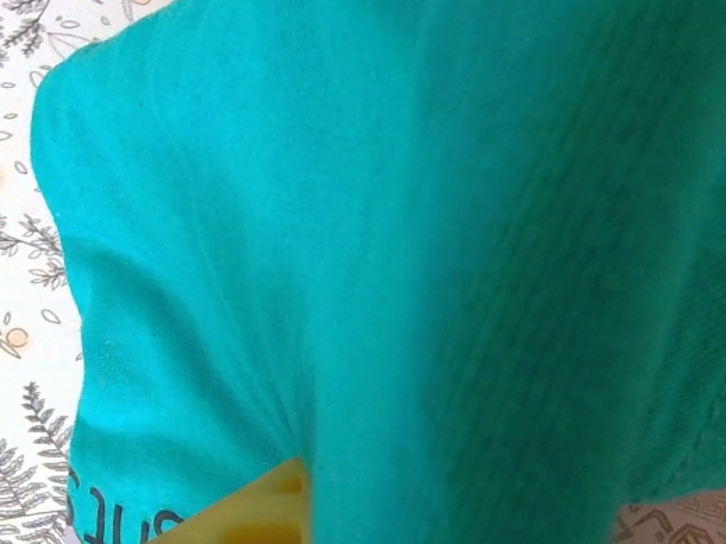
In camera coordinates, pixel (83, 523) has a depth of 12.3 cm.
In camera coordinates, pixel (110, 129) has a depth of 10.5 cm.
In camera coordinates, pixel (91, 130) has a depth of 10.8 cm.
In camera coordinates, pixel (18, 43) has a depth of 22.1 cm.
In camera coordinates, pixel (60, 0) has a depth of 22.8 cm.
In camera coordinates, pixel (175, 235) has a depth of 10.4 cm.
